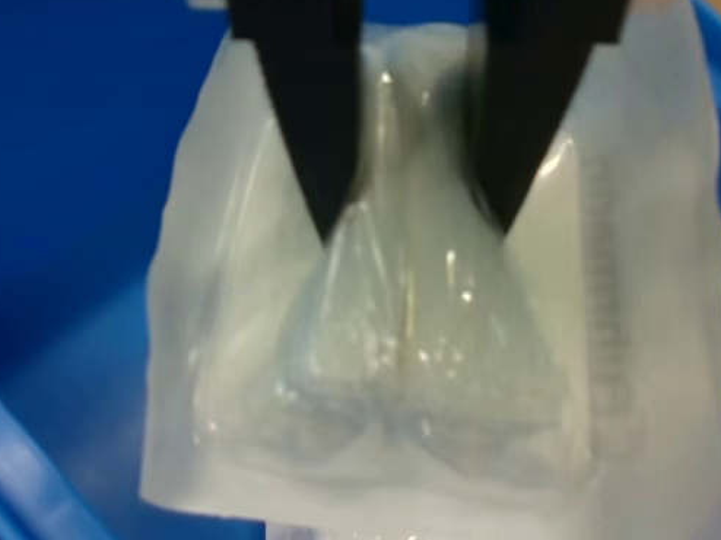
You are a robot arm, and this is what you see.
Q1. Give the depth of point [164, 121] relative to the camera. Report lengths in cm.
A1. around 23.6 cm

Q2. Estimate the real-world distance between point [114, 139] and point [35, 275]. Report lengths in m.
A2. around 0.046 m

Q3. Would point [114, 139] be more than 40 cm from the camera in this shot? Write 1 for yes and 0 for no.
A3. 0

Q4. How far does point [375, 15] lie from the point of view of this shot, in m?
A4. around 0.237 m

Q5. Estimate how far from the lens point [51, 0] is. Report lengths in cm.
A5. around 18.3 cm

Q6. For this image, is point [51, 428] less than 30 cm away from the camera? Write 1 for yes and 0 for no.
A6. 1

